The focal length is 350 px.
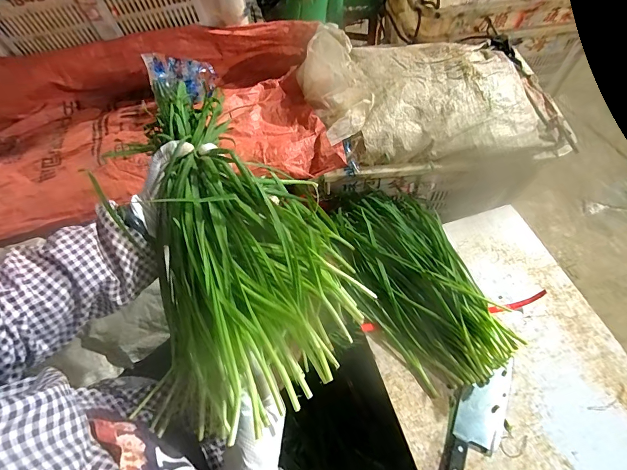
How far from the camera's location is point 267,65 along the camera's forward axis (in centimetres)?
93.1

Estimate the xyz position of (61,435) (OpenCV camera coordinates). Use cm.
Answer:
(-17.9, 14.2, 24.7)

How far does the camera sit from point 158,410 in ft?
1.438

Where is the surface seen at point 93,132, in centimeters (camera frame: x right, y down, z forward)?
(-47.3, -22.0, 74.9)

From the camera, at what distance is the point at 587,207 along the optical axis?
3.717 ft

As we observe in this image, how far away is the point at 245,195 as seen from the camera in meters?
0.427

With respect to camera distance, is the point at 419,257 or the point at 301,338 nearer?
the point at 301,338

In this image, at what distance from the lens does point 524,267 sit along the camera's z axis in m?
0.683

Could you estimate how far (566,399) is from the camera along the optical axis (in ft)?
1.833

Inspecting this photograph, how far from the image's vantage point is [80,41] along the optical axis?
794mm

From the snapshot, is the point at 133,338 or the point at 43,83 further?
the point at 43,83

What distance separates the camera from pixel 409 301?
0.632 metres

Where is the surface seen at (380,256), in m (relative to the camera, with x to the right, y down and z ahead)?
(0.132, 0.043, 0.689)

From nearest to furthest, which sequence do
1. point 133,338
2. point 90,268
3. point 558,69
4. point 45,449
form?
point 45,449
point 90,268
point 133,338
point 558,69

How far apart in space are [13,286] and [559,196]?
138.3 cm

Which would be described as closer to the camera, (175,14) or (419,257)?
(419,257)

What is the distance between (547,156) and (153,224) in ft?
2.667

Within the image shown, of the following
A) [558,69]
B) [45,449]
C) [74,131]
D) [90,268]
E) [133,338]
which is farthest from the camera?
[558,69]

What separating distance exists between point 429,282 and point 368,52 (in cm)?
67.1

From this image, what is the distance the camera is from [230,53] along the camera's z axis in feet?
2.870

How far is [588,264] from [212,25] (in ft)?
3.987

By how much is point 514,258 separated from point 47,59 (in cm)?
109.5

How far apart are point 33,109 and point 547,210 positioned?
4.783ft
